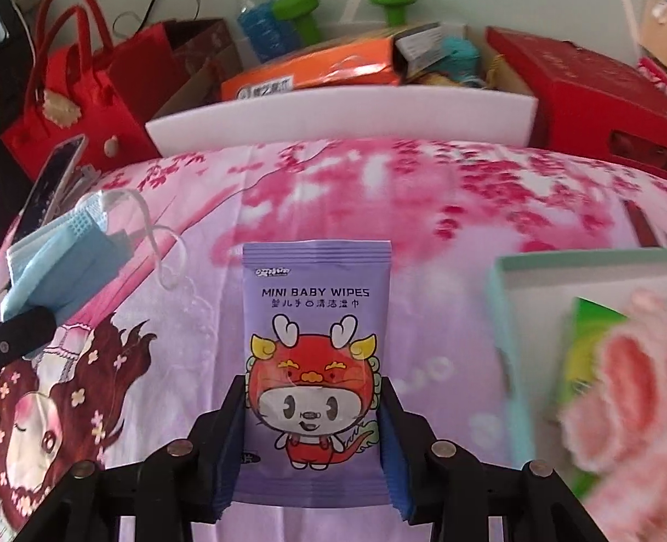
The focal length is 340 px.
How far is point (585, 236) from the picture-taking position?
19.7cm

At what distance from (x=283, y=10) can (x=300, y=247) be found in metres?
0.47

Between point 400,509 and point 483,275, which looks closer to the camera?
point 400,509

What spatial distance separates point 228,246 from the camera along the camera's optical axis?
0.23 m

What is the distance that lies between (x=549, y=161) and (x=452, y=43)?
0.29 m

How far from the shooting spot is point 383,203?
0.767 ft

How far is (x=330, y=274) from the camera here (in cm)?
12.9

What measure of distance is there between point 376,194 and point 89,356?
9.44 inches

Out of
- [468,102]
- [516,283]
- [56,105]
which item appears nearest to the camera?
[516,283]

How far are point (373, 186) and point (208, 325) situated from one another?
152 millimetres

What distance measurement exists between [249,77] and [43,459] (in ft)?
1.41

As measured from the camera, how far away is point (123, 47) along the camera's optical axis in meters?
0.31

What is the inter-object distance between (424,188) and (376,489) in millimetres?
202

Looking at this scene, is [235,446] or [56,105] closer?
[235,446]

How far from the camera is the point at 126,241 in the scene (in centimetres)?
13.1

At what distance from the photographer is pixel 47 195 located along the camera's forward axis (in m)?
0.28

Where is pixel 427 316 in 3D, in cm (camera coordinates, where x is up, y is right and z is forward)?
(-2.5, 5.2, 18.0)

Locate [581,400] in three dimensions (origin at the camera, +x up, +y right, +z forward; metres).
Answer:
(-0.051, 0.106, 0.106)

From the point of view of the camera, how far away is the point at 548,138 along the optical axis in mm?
310

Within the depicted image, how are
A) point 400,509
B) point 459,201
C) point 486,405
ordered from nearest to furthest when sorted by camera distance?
point 400,509, point 486,405, point 459,201

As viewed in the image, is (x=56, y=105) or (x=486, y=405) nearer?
(x=486, y=405)

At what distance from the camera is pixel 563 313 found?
0.544 feet

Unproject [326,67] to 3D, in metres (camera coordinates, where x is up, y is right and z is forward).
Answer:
(0.197, -0.003, 0.285)
